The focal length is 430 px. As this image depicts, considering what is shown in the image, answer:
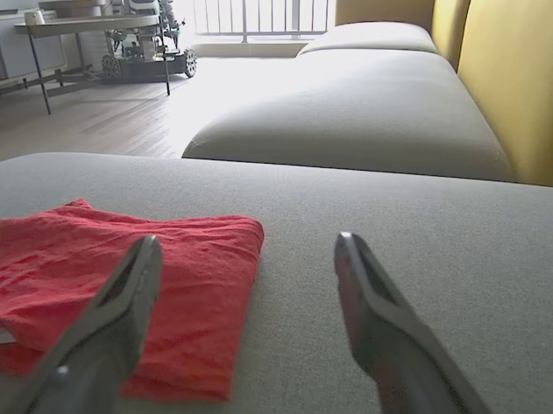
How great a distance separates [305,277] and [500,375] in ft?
0.440

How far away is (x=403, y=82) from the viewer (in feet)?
3.307

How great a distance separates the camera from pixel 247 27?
3.833 metres

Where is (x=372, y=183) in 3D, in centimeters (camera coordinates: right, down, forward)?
(10.4, -2.6, 48.5)

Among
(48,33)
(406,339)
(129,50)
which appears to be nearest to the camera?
(406,339)

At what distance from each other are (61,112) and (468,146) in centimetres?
222.4

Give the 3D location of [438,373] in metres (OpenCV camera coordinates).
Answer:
(0.026, 0.026, 0.073)

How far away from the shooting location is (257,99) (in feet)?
3.049

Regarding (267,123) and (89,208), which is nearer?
(89,208)

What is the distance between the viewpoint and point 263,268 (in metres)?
0.347

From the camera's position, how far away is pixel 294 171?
0.525 metres

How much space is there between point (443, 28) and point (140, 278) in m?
1.916

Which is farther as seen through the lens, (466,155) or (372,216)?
(466,155)

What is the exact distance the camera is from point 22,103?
2526mm

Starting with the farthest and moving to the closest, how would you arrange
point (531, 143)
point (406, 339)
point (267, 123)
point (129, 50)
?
point (129, 50) > point (267, 123) > point (531, 143) > point (406, 339)

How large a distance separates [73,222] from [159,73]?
2.790 m

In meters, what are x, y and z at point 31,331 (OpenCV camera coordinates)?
(-0.143, 0.073, 0.249)

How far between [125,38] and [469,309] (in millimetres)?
3213

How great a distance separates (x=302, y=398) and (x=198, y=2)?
13.680 ft

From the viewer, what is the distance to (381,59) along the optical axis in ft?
4.257

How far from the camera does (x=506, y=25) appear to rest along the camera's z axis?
88.6cm

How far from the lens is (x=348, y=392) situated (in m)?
0.255

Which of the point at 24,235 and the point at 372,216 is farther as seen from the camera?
the point at 372,216
